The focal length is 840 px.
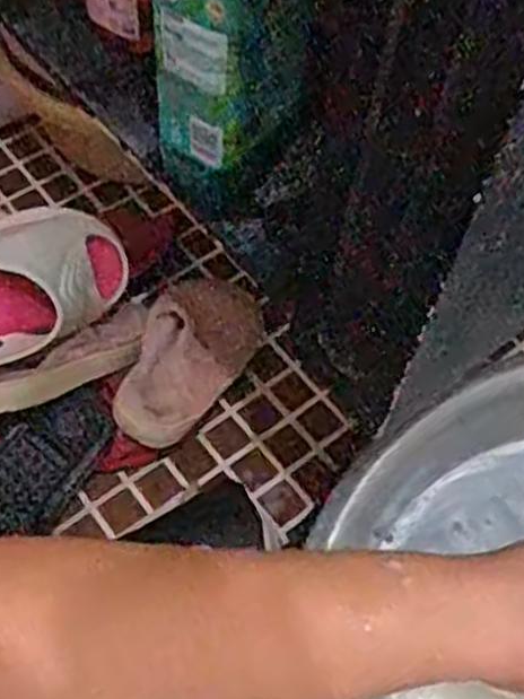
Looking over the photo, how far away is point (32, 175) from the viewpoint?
103.9 cm

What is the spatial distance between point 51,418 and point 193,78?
39.5 cm

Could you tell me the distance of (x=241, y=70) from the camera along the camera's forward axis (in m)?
0.481

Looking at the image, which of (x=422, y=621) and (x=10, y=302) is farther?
(x=10, y=302)

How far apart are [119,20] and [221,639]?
482 mm

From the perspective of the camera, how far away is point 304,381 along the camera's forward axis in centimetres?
88.4

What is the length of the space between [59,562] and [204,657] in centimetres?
5.8

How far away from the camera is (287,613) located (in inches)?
11.36

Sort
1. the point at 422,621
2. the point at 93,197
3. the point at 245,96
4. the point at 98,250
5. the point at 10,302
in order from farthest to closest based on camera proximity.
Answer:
the point at 93,197 > the point at 98,250 > the point at 10,302 > the point at 245,96 > the point at 422,621

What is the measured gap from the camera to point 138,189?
3.473 ft

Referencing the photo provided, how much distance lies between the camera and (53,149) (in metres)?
1.020

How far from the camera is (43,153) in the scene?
102.6 cm

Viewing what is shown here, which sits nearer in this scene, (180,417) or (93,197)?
(180,417)

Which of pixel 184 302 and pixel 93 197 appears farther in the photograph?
pixel 93 197

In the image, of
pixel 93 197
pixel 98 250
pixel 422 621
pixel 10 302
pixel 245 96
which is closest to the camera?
pixel 422 621

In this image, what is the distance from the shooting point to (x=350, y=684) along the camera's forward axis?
296 mm

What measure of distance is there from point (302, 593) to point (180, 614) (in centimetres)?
4.2

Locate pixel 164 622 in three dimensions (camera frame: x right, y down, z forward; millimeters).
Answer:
(-33, 91, 281)

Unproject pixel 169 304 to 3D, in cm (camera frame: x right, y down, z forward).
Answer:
(-9.6, -4.7, 85.6)

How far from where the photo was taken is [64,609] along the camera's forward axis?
0.899 feet

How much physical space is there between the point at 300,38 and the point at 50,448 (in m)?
0.452

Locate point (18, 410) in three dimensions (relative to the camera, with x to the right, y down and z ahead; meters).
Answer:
(-0.220, 0.055, 0.745)

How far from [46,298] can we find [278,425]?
0.280 m
